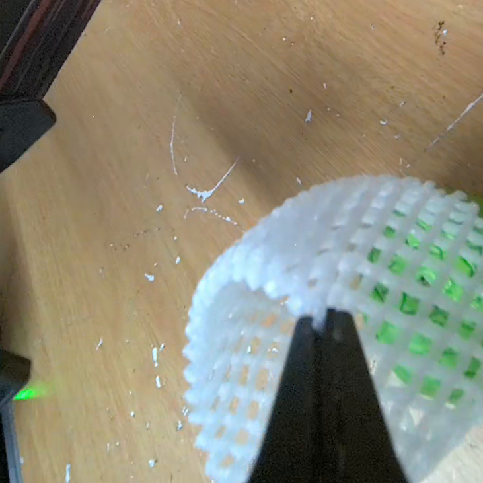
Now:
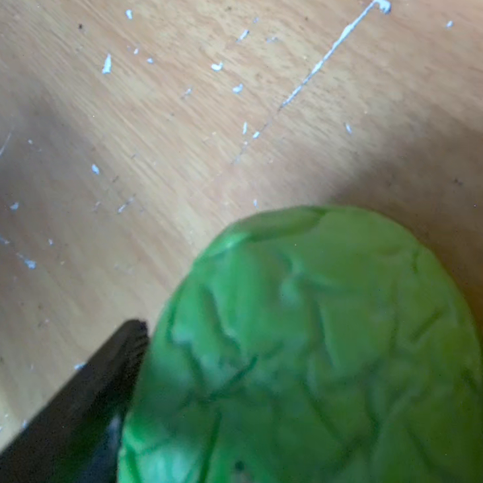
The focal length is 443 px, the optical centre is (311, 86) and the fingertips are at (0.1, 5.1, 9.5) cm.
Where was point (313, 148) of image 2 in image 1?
[445, 176]
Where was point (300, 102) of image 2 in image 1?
[438, 147]
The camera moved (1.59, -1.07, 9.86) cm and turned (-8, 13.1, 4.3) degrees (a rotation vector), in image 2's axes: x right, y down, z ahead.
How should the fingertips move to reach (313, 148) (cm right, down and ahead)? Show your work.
Same point in image 1: (445, 176)
Lens distortion: small, but non-square pixels can throw off triangulation
Depth by eye ≈ 13.5 cm
Right of the camera = (x - centre x) × depth / focal length = (313 - 311) × 13.5 / 443 = 0.1 cm
Down from the camera = (y - centre y) × depth / focal length = (148 - 86) × 13.5 / 443 = 1.9 cm
From the fingertips = (right, down, depth) - fingertips = (0.1, 1.9, 13.5) - (0.1, 5.1, 9.5) = (0.0, -3.2, 4.0) cm
Is that point where the fingertips would close? no
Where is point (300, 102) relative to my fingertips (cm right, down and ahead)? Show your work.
Same point in image 1: (438, 147)
Lens distortion: small
With the camera's turn undone = (438, 147) rotated by (8, -13.1, -4.3) degrees = (334, 78)
Disparity in x = 334 - 300 = 34 px
Pixels from centre = 334 - 311 = 23 px
Depth = (focal length × move right - pixels from centre × move ahead) / disparity = (443 × 1.59 - 23 × 9.86) / 34 = (704.37 - 226.78) / 34 = 477.59 / 34 = 14.0 cm
Right of the camera = (x - centre x) × depth / focal length = (300 - 311) × 14.0 / 443 = -0.3 cm
Down from the camera = (y - centre y) × depth / focal length = (102 - 86) × 14.0 / 443 = 0.5 cm
From the fingertips = (right, down, depth) - fingertips = (-0.3, 0.5, 14.0) - (0.1, 5.1, 9.5) = (-0.4, -4.6, 4.5) cm
Is that point where the fingertips would close? no
